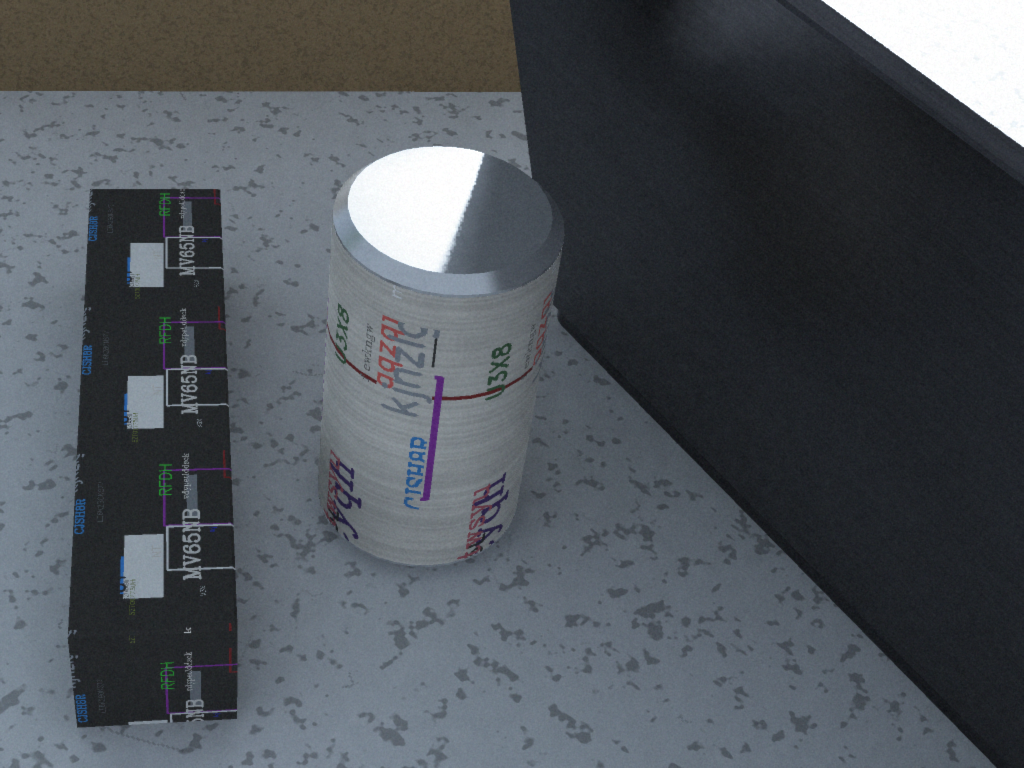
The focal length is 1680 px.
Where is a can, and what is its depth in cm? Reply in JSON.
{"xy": [433, 351], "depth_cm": 46.6}
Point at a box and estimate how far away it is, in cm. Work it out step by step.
Pixel: (153, 467)
Endpoints: (77, 458), (230, 458)
Size in the image = 230 − 77 = 153 px
Actual size ≈ 4.5 cm
Distance = focal length × actual size / size in the image = 1680 × 4.5 / 153 = 49.4 cm
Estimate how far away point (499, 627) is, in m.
0.522
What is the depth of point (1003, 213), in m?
0.356
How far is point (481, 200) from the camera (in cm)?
47.7
